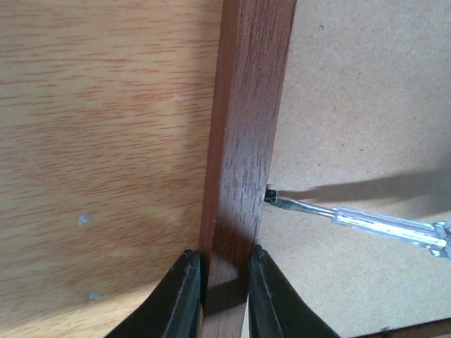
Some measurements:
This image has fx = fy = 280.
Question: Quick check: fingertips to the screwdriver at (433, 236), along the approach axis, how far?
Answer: 0.5 in

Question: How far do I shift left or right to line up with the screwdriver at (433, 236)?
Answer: 3.1 in right

